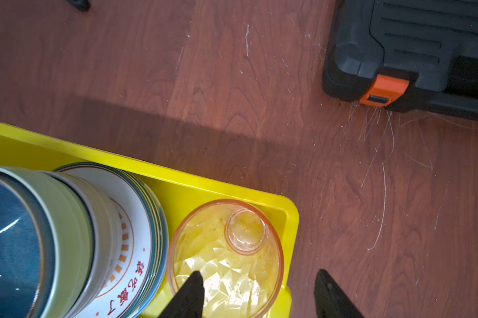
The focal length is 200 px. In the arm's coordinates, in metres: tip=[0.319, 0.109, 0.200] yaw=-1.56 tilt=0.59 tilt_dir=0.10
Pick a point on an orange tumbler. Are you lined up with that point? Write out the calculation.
Orange tumbler: pixel (229, 265)
Going straight down, the gripper lands at: (260, 253)
Offset right in the image ≈ -0.023 m
Offset up in the image ≈ -0.008 m
Image right, in the arm's axes = (cos(yaw), sin(yaw)) = (cos(-1.56), sin(-1.56)) = (0.011, -1.000)
Image up, in the arm's axes = (-sin(yaw), cos(yaw)) = (1.000, 0.011)
Move = offset right × image right + offset up × image up = -0.023 × (0.011, -1.000) + (-0.008) × (1.000, 0.011) = (-0.008, 0.023) m
New position = tip + move = (0.319, 0.109) + (-0.008, 0.023) = (0.311, 0.132) m
Distance to move = √((-0.008)² + 0.023²) = 0.024 m
Lined up (within 0.02 m)? 0.024 ≥ 0.02, so no
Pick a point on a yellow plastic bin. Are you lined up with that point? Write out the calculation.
Yellow plastic bin: pixel (201, 178)
Going straight down, the gripper lands at: (260, 253)
Offset right in the image ≈ -0.060 m
Offset up in the image ≈ 0.053 m
Image right, in the arm's axes = (cos(yaw), sin(yaw)) = (cos(-1.56), sin(-1.56)) = (0.011, -1.000)
Image up, in the arm's axes = (-sin(yaw), cos(yaw)) = (1.000, 0.011)
Move = offset right × image right + offset up × image up = -0.060 × (0.011, -1.000) + 0.053 × (1.000, 0.011) = (0.052, 0.061) m
New position = tip + move = (0.319, 0.109) + (0.052, 0.061) = (0.371, 0.170) m
Distance to move = √(0.052² + 0.061²) = 0.080 m
Lined up (within 0.02 m)? 0.080 ≥ 0.02, so no
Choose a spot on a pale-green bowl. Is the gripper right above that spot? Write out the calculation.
Pale-green bowl: pixel (68, 225)
Going straight down, the gripper lands at: (260, 253)
Offset right in the image ≈ -0.166 m
Offset up in the image ≈ 0.015 m
Image right, in the arm's axes = (cos(yaw), sin(yaw)) = (cos(-1.56), sin(-1.56)) = (0.011, -1.000)
Image up, in the arm's axes = (-sin(yaw), cos(yaw)) = (1.000, 0.011)
Move = offset right × image right + offset up × image up = -0.166 × (0.011, -1.000) + 0.015 × (1.000, 0.011) = (0.013, 0.166) m
New position = tip + move = (0.319, 0.109) + (0.013, 0.166) = (0.332, 0.275) m
Distance to move = √(0.013² + 0.166²) = 0.167 m
Lined up (within 0.02 m)? 0.167 ≥ 0.02, so no
